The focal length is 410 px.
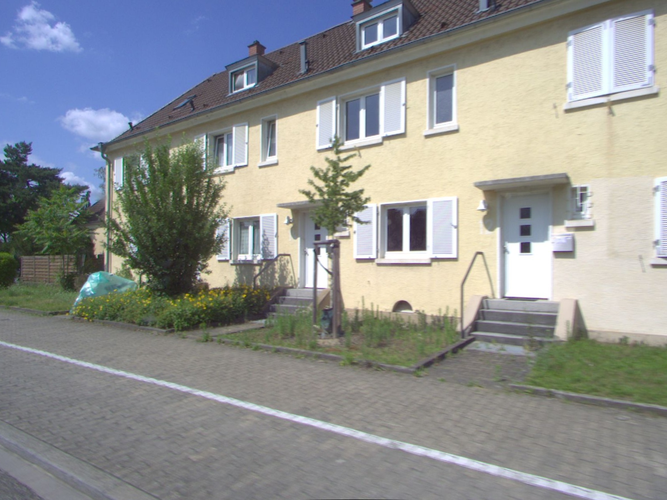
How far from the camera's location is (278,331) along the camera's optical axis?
8081 millimetres

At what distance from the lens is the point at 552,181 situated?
7594mm

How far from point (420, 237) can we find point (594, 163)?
5.81 metres

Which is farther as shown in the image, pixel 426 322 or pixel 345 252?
pixel 345 252

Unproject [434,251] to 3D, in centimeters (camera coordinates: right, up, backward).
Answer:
(233, -2, -931)

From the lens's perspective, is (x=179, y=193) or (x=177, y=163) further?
(x=177, y=163)

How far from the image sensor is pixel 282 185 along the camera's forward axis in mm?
12332

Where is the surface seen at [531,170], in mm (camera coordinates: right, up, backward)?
(4026, 1552, -8154)

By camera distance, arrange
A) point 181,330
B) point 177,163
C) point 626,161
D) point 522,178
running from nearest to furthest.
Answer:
point 626,161
point 522,178
point 181,330
point 177,163

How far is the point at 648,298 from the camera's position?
692cm

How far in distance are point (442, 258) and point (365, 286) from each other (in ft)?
7.10

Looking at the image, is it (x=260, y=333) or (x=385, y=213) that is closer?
(x=260, y=333)

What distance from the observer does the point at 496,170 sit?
28.2 feet

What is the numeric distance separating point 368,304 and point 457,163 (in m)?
3.94

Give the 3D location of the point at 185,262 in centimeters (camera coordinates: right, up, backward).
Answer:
(-378, -31, -1070)

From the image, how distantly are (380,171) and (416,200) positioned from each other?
1270 millimetres

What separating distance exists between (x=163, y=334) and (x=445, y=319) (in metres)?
6.01

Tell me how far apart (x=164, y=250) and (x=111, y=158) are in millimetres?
10807

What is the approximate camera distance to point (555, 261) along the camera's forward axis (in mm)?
7825

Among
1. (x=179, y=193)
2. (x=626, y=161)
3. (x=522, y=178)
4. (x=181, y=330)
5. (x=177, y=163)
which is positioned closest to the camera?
(x=626, y=161)

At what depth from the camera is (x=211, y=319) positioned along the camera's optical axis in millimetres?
9563

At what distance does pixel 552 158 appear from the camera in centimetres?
793

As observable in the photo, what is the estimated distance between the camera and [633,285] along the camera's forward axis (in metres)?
7.06
